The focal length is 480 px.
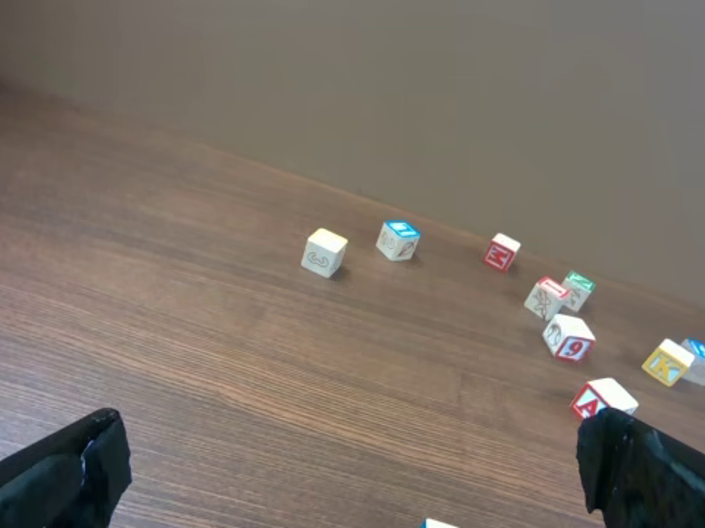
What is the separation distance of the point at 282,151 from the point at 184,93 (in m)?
0.140

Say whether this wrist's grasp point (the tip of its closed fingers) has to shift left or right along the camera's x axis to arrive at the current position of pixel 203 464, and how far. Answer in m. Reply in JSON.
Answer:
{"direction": "left", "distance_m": 0.081}

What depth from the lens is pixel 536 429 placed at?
35.1 cm

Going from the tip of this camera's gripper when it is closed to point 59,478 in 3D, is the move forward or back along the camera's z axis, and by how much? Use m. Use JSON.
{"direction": "back", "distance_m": 0.020}

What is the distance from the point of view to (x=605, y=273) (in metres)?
0.628

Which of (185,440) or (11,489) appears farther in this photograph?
(185,440)

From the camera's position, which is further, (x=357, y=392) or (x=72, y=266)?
(x=72, y=266)

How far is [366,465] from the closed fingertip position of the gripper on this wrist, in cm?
20.8

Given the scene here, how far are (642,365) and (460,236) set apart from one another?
245mm

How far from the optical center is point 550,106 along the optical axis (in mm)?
537

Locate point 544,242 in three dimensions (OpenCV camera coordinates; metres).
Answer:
(0.252, -0.028, 0.620)

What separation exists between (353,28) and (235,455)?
0.459 m

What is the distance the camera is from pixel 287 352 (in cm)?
34.5

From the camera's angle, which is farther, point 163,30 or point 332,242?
point 163,30

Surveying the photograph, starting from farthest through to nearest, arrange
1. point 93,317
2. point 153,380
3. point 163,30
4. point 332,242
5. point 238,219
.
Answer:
point 163,30, point 238,219, point 332,242, point 93,317, point 153,380

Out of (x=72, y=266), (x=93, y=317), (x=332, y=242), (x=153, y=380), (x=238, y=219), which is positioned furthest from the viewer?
(x=238, y=219)

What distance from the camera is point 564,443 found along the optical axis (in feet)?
1.133

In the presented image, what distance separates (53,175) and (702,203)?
0.718m

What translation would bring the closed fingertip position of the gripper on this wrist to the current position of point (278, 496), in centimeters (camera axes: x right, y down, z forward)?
(-4.1, 8.9, 15.7)

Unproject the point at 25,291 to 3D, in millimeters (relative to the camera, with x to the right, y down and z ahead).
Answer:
(-220, 18, 324)

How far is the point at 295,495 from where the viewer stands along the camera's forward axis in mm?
256

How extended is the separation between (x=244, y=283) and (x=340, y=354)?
103 millimetres

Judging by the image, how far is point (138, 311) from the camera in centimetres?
33.8

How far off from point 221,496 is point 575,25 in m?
0.540

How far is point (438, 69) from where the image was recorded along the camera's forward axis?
1.761 feet

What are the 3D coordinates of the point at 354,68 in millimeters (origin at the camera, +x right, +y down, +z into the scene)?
(3, -226, 551)

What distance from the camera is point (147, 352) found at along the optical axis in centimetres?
30.9
